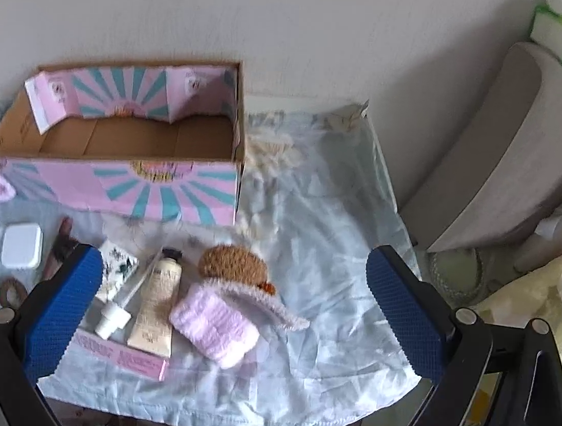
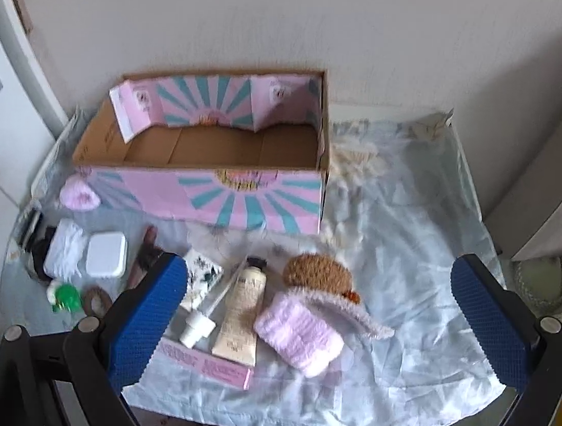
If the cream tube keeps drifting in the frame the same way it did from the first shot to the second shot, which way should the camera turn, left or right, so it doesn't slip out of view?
right
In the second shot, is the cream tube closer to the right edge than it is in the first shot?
yes
